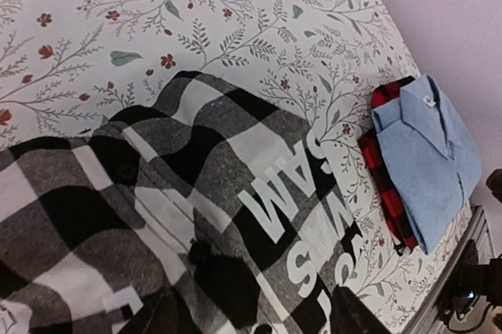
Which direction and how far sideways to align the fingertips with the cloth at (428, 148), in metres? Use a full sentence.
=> For the fingers to line up with the cloth at (428, 148), the hand should shift 0.242 metres to the right.
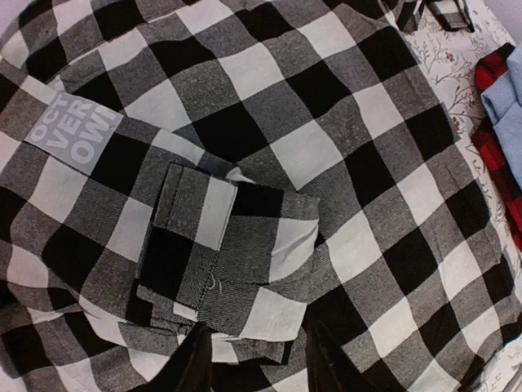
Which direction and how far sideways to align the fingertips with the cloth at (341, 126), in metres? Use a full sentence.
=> For the fingers to line up with the cloth at (341, 126), the hand should shift 0.062 metres to the right.
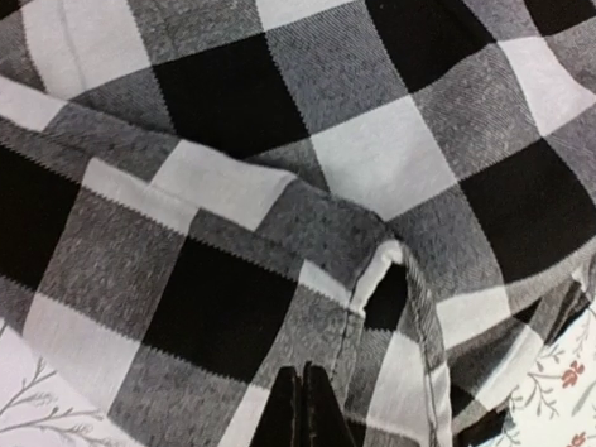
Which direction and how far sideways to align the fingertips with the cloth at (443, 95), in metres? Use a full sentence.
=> For the fingers to line up with the cloth at (443, 95), the hand should shift 0.050 metres to the right.
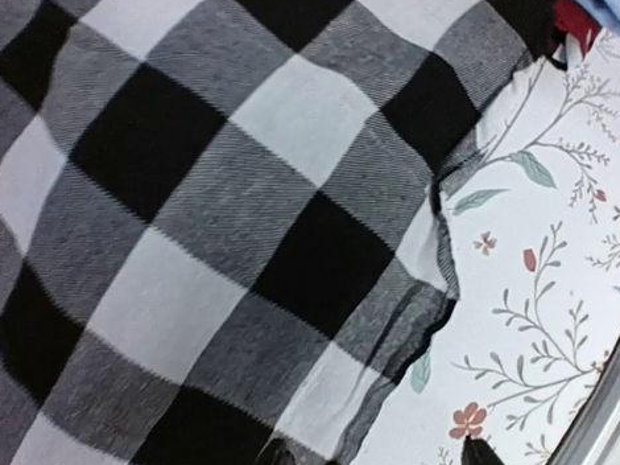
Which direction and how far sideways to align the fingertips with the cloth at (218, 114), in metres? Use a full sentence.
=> For the fingers to line up with the cloth at (218, 114), the hand should shift 0.050 metres to the left.
